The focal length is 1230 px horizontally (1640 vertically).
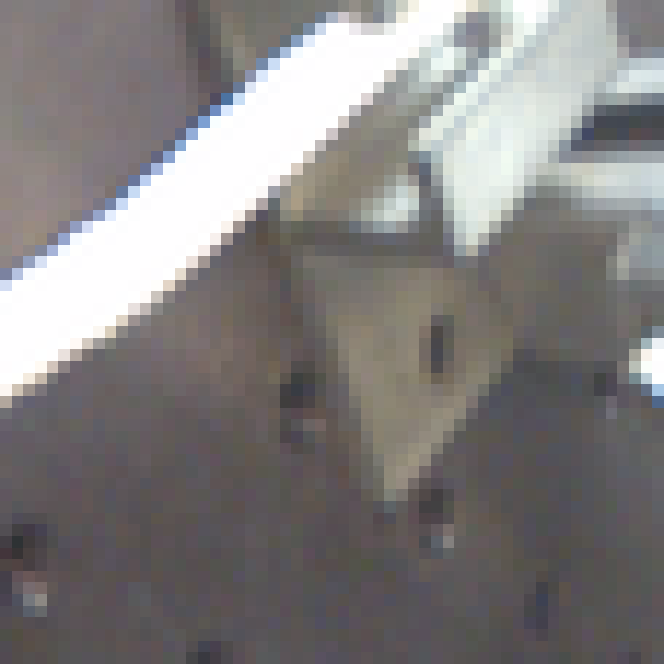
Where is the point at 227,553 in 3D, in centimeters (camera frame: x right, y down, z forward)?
(-1.1, 1.7, 12.7)

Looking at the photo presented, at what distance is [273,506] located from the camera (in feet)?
0.429

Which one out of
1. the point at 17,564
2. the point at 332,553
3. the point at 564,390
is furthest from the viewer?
the point at 564,390

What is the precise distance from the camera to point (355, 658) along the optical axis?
0.458ft

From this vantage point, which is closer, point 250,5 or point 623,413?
point 250,5

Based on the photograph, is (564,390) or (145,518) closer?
(145,518)

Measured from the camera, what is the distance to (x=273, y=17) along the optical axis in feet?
0.376

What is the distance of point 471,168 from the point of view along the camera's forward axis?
0.109 meters

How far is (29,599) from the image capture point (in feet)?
0.372

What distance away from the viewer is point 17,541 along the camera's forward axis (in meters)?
0.116

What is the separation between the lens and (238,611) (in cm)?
12.9

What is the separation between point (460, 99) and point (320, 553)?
0.147 ft

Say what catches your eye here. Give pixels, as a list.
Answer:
- cable (40, 355)

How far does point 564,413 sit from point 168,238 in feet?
0.261

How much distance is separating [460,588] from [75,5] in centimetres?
7.3

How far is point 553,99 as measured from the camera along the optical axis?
115 mm

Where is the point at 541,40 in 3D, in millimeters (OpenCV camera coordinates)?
(20, -21, 114)

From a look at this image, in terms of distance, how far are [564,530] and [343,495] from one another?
4.0cm
